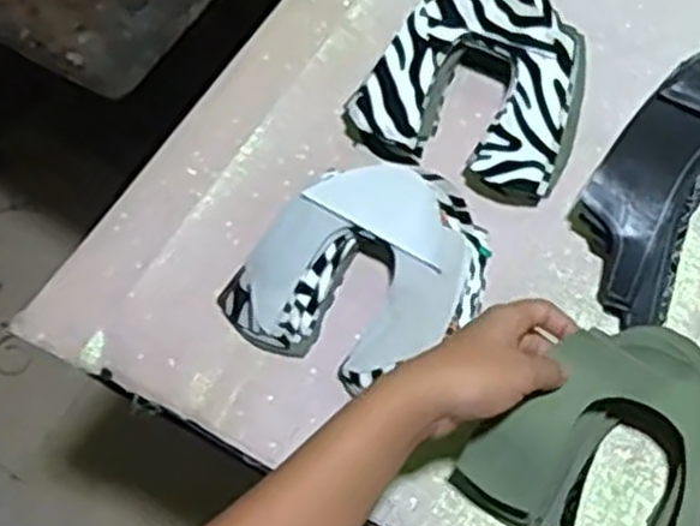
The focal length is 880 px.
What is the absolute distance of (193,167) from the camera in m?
0.69

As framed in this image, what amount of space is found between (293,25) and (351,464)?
1.373 feet

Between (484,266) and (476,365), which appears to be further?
(484,266)

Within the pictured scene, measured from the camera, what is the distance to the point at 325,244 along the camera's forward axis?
2.059 feet

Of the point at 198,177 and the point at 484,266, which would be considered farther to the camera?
the point at 198,177

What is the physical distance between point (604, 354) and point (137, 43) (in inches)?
19.03

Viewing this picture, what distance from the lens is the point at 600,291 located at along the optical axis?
0.60 m

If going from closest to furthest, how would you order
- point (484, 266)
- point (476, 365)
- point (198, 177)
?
point (476, 365), point (484, 266), point (198, 177)

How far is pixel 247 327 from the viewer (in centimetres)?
63.2

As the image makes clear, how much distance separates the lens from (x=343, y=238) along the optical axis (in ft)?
2.06

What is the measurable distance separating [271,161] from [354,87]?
8.8 cm

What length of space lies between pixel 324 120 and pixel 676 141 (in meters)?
0.28

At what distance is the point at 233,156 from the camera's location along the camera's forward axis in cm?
70.8

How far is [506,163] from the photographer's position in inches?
24.64

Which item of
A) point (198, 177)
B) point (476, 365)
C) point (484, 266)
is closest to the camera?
point (476, 365)

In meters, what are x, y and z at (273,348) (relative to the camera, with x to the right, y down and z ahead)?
(-0.050, 0.059, 0.628)

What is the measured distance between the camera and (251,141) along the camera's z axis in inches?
27.84

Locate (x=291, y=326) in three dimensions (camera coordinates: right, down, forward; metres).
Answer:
(-0.038, 0.044, 0.626)

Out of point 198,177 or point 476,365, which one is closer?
point 476,365

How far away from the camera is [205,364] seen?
0.65 meters

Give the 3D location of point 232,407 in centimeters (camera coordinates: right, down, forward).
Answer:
(-7.7, 9.9, 62.8)

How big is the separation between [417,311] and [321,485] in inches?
7.39

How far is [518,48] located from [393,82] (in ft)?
0.32
